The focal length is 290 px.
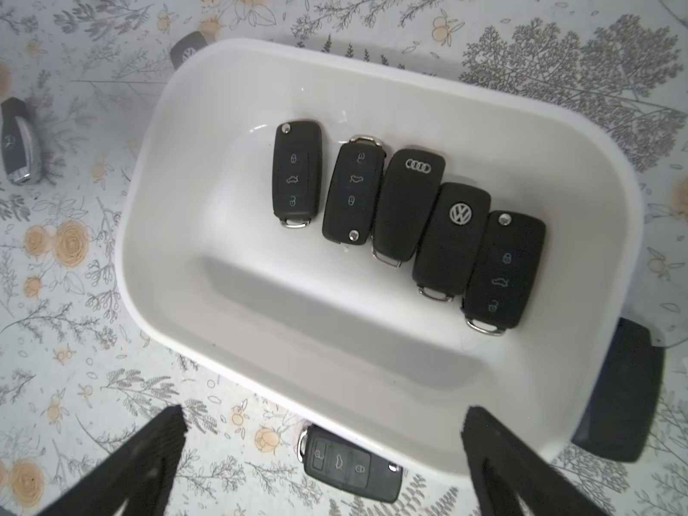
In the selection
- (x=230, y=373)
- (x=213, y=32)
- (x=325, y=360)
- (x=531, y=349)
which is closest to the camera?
(x=230, y=373)

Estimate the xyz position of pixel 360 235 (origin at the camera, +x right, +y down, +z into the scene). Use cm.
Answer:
(0.9, -1.4, 18.8)

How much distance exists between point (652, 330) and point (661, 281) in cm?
2.7

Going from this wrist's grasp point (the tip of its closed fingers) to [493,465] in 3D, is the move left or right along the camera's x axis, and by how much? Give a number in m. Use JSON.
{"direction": "right", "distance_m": 0.048}

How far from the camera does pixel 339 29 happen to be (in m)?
0.216

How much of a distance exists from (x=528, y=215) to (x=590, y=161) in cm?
4.4

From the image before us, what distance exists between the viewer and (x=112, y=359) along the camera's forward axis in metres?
0.231

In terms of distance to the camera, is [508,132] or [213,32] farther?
[213,32]

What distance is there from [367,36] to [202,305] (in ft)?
0.731

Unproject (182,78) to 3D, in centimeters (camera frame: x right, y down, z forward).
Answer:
(-9.3, -9.6, 15.9)

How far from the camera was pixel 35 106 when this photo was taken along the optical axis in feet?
0.831

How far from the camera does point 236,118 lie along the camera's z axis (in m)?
0.203

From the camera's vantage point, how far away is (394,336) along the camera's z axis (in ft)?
0.650

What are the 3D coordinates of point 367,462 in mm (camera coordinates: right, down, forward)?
(14, 121, 185)

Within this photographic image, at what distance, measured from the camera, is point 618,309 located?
12.8 centimetres

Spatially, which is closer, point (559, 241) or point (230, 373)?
point (230, 373)

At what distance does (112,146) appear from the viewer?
23.9 cm

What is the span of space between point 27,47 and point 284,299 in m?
0.347

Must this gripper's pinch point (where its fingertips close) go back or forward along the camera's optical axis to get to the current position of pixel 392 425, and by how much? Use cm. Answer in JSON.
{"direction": "forward", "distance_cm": 6.3}

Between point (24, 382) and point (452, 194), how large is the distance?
0.391 metres

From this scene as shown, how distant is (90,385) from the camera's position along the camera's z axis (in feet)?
0.763

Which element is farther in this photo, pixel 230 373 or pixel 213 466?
pixel 213 466

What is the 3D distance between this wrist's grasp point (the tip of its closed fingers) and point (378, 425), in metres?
0.071

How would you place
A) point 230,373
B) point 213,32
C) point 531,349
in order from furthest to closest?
point 213,32 → point 531,349 → point 230,373

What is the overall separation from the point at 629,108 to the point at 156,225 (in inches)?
11.85

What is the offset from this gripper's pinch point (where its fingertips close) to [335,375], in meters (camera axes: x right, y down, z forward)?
(0.000, 0.023, 0.100)

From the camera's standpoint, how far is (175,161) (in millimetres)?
176
